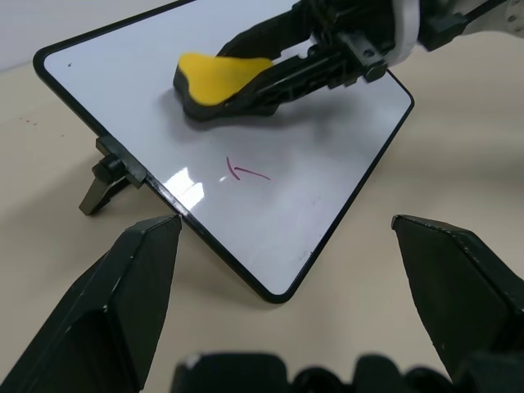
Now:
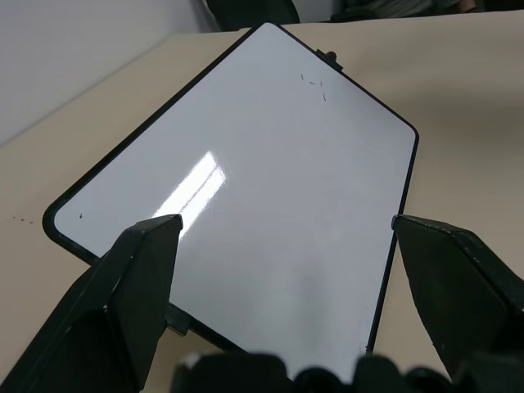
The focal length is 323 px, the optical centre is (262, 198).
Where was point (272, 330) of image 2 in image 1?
[225, 216]
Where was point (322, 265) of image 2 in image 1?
[290, 179]
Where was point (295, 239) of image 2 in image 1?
[268, 149]
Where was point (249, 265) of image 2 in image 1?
[216, 156]
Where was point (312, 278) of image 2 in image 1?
[277, 187]
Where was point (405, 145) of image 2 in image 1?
[400, 105]
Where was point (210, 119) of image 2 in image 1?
[208, 26]
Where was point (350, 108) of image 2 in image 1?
hidden
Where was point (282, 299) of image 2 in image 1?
[242, 194]
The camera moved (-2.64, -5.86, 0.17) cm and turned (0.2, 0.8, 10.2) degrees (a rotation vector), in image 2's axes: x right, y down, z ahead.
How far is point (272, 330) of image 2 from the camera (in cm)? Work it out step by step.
Same point in image 1: (225, 216)
Lens distortion: small
With the camera's turn undone = (225, 216) rotated by (-0.2, -0.8, -10.2) degrees = (224, 224)
Disparity in y = 224 - 330 = -106 px
Pixels from centre = 224 - 198 = 26 px
Depth = (focal length × move down - pixels from centre × move ahead) / disparity = (323 × (-5.86) - 26 × 0.17) / (-106) = (-1892.78 - 4.42) / (-106) = -1897.2 / (-106) = 17.9 cm
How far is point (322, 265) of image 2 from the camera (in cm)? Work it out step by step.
Same point in image 1: (290, 179)
Lens distortion: small
With the camera's turn undone = (290, 179) rotated by (-0.2, -0.8, -10.2) degrees = (282, 176)
Disparity in y = 176 - 265 = -89 px
Pixels from centre = 176 - 198 = -22 px
Depth = (focal length × move down - pixels from centre × move ahead) / disparity = (323 × (-5.86) - (-22) × 0.17) / (-89) = (-1892.78 - (-3.74)) / (-89) = -1889.04 / (-89) = 21.2 cm
